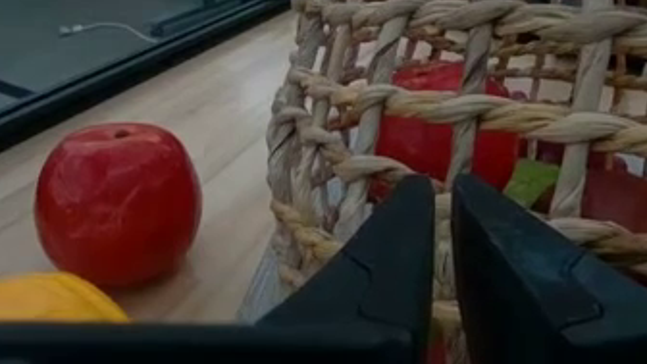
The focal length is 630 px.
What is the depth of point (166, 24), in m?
3.23
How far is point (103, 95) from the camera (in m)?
0.51
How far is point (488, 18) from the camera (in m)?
0.14
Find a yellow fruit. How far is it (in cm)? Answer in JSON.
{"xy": [45, 295], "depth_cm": 21.0}
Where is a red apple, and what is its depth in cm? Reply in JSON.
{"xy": [116, 199], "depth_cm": 30.3}
